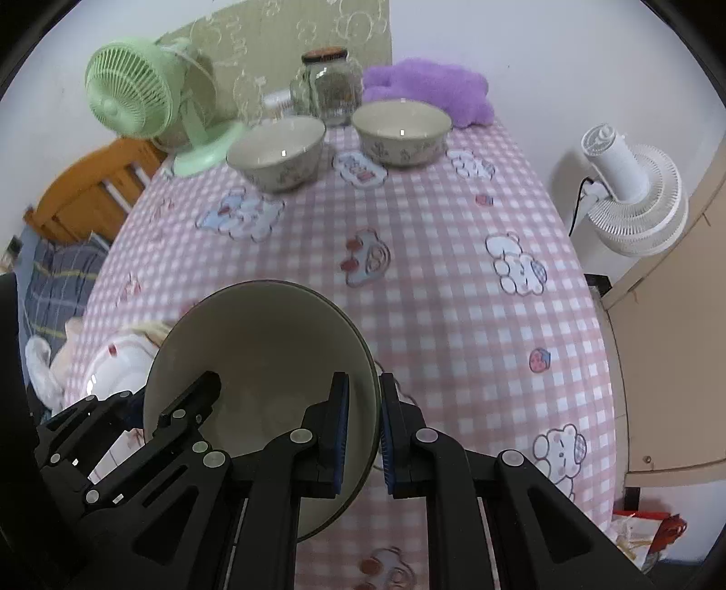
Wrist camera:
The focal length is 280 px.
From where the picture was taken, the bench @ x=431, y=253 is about 27.1 centimetres away.
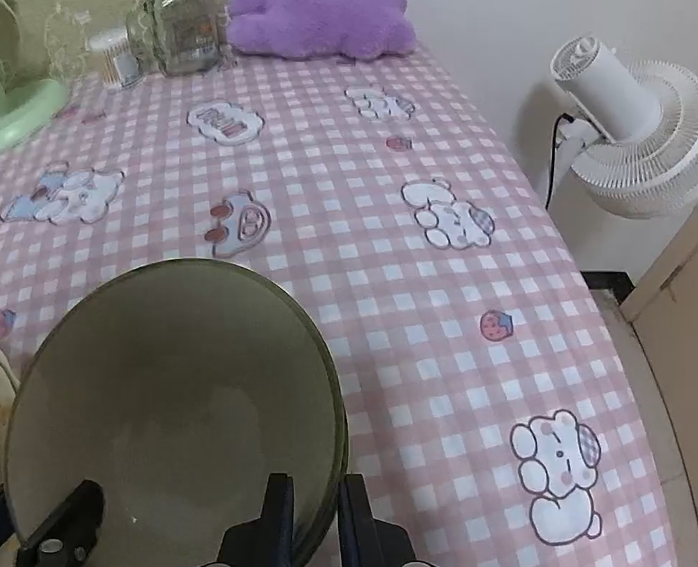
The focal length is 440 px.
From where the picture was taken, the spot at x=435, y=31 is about 59.7 centimetres away.
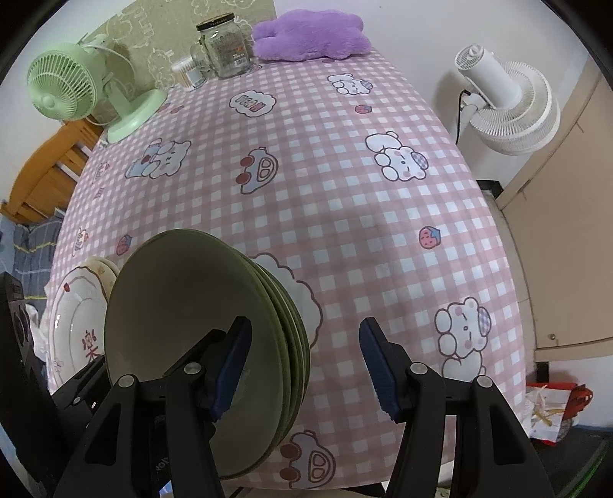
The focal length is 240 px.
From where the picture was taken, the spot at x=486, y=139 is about 38.1 centimetres away.
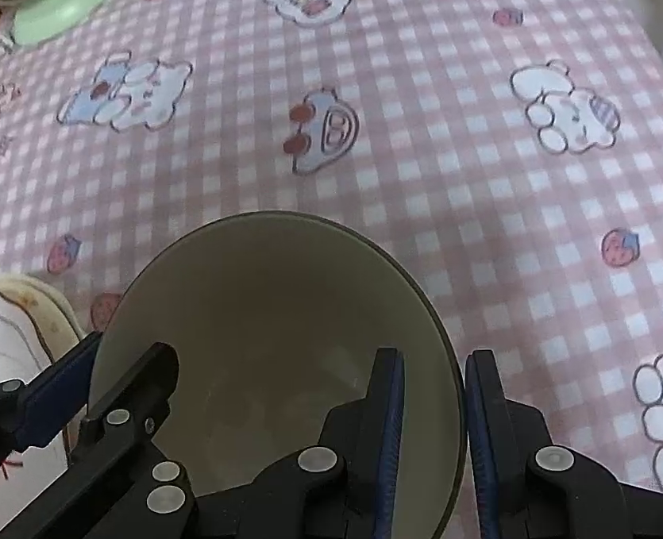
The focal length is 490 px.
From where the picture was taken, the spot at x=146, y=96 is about 35.2 centimetres away.
